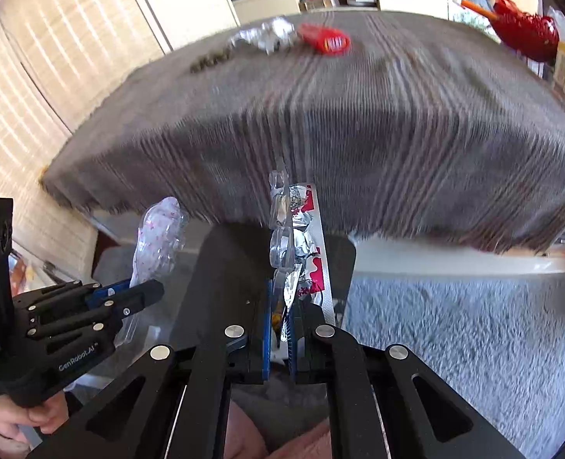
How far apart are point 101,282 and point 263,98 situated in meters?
0.79

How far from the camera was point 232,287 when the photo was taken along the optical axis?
0.27 metres

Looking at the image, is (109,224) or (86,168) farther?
(109,224)

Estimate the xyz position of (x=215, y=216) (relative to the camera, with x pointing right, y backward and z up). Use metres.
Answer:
(-0.088, -0.303, 0.017)

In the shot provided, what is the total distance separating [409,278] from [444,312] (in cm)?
10.9

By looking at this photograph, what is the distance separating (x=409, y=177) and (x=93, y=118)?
610 millimetres

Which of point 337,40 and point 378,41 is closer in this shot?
point 337,40

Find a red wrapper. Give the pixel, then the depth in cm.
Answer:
(324, 38), 18.2 cm

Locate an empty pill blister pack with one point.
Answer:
[295,240]

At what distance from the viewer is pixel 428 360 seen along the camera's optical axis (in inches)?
13.37

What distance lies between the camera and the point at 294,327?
0.278 ft

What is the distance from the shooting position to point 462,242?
0.792 feet

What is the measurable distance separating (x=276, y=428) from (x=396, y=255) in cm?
39.1

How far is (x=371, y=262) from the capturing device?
41.8 cm

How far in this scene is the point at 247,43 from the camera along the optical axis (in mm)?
283

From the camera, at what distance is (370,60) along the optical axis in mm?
175

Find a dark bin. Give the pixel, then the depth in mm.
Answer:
(229,267), 279 mm

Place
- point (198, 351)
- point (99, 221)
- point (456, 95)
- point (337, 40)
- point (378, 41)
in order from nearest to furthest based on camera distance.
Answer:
point (198, 351) < point (456, 95) < point (337, 40) < point (378, 41) < point (99, 221)

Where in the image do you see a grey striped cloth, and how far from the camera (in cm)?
[354, 127], 15.0 cm

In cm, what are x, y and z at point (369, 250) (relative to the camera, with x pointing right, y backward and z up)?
(15.5, -40.6, -3.8)

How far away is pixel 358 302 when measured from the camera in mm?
438
